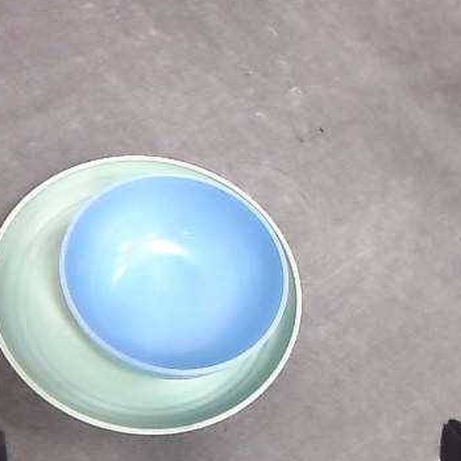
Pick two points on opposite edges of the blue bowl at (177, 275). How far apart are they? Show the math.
Real span ≈ 13.7 cm
Opposite edges: (61, 275), (287, 275)
Apparent span = 287 - 61 = 226 px
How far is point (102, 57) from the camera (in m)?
0.495
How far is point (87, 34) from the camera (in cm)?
50.3
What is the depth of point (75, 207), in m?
0.391
